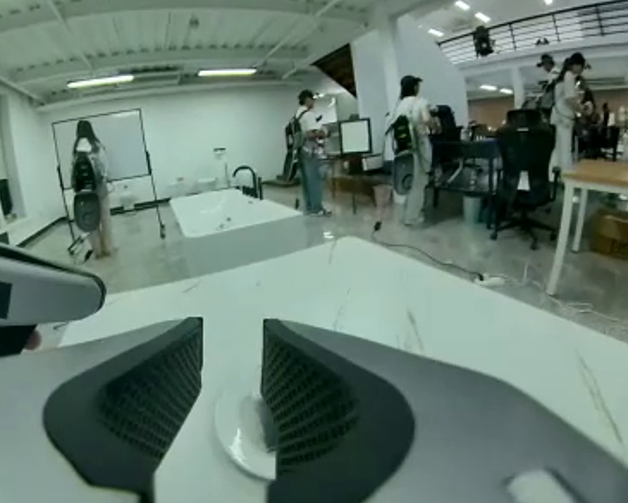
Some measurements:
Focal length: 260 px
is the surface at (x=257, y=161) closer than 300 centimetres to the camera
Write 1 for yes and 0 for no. 0
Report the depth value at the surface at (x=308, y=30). Approximately 322 centimetres.
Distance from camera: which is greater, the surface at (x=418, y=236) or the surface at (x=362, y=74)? The surface at (x=362, y=74).
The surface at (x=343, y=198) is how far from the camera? Approximately 417 centimetres.
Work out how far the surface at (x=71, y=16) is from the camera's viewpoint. Approximately 113 centimetres.
